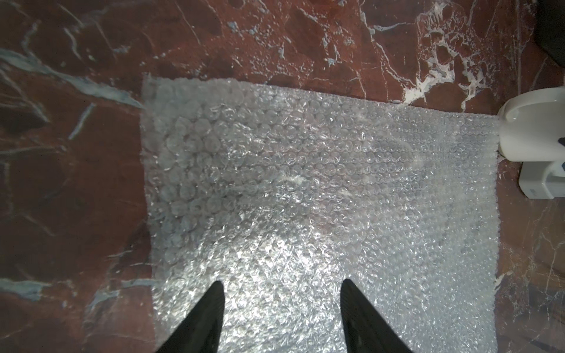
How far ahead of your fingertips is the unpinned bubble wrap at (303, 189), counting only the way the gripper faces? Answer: 7.6 cm
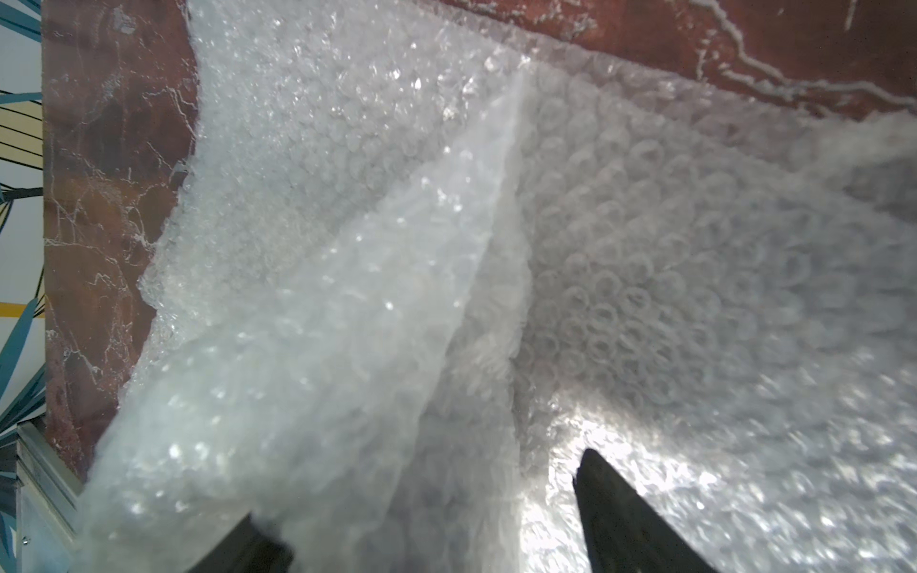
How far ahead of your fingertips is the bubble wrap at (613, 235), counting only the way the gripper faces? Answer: 4.8 cm
